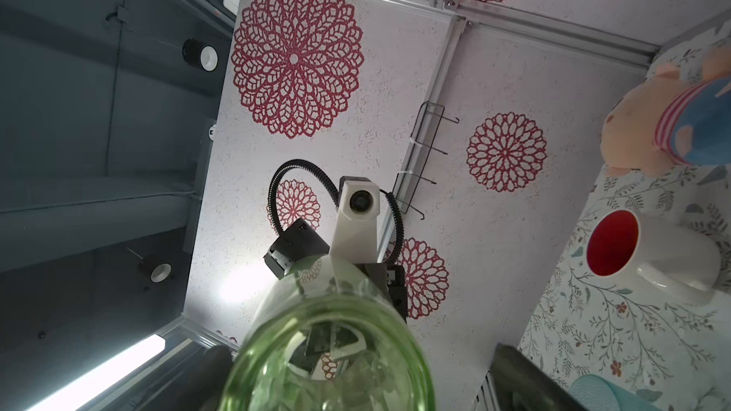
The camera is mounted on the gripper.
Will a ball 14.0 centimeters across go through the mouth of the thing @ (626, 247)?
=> no
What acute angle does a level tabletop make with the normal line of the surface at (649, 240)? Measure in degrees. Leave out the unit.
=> 2
